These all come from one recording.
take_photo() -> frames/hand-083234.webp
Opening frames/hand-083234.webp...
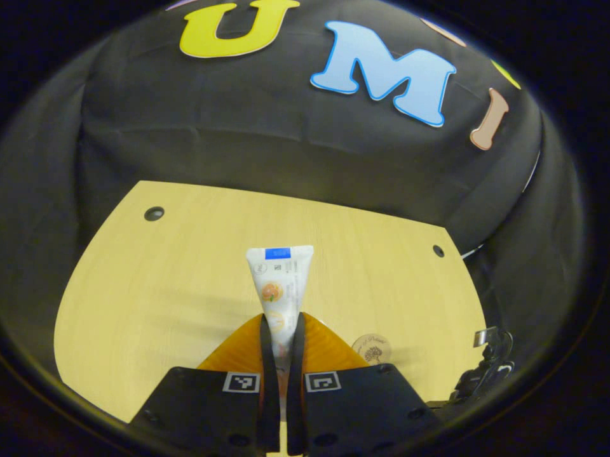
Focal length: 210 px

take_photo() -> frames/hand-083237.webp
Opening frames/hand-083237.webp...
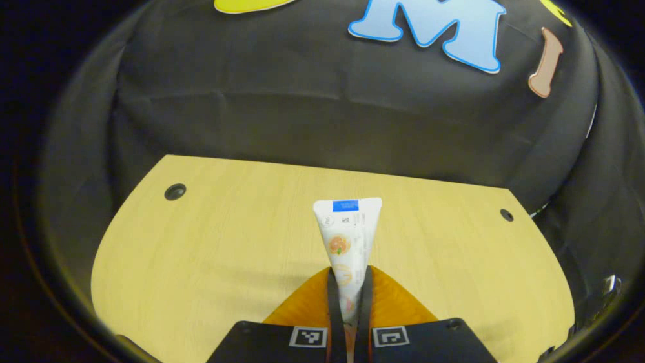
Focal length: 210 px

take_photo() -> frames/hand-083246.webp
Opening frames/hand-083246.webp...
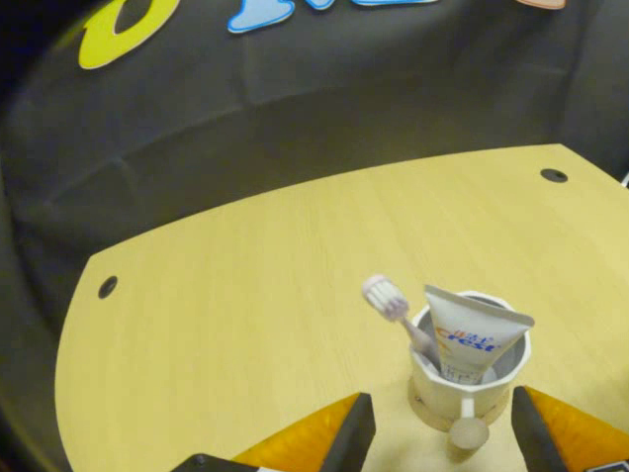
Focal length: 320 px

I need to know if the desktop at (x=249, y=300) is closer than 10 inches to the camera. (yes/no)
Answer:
No
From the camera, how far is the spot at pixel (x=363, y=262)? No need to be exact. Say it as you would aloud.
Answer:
Sixteen inches
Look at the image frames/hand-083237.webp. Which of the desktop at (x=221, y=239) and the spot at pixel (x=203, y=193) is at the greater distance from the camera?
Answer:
The spot at pixel (x=203, y=193)
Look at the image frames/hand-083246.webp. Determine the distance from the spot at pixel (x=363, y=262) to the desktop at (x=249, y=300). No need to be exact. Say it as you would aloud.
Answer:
Six inches
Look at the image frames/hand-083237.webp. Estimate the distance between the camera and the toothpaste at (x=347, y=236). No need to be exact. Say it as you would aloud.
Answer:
Four inches
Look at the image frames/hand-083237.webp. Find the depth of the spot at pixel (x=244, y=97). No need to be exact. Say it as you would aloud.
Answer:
Nineteen inches
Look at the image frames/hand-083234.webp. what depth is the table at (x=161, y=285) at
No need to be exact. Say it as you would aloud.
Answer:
Twelve inches
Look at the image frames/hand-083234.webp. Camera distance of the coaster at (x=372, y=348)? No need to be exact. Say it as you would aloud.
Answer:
Twelve inches
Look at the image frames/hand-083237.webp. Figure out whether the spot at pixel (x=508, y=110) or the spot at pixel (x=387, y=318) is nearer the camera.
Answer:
The spot at pixel (x=387, y=318)
